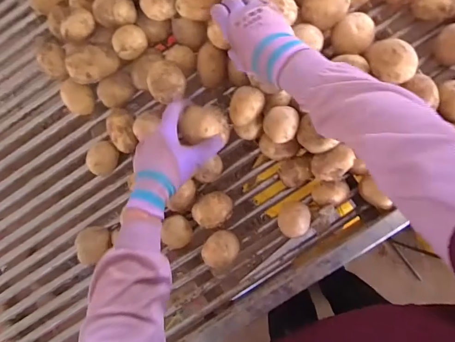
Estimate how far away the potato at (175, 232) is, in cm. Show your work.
Edges: (176, 214), (176, 249)
Actual size ≈ 5.7 cm
Size in the image = 249 − 214 = 35 px
Focal length ≈ 370 px
Depth = focal length × actual size ÷ size in the image = 370 × 5.7 ÷ 35 = 60.3 cm
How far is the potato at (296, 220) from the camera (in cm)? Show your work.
Edges: (294, 201), (294, 238)
Actual size ≈ 5.7 cm
Size in the image = 238 − 201 = 37 px
Depth = focal length × actual size ÷ size in the image = 370 × 5.7 ÷ 37 = 57.0 cm
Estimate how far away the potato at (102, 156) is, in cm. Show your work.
Edges: (102, 140), (102, 176)
Actual size ≈ 6.3 cm
Size in the image = 176 − 140 = 36 px
Depth = focal length × actual size ÷ size in the image = 370 × 6.3 ÷ 36 = 64.8 cm
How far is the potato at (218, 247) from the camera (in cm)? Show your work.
Edges: (220, 230), (220, 269)
Actual size ≈ 6.3 cm
Size in the image = 269 − 230 = 39 px
Depth = focal length × actual size ÷ size in the image = 370 × 6.3 ÷ 39 = 59.8 cm
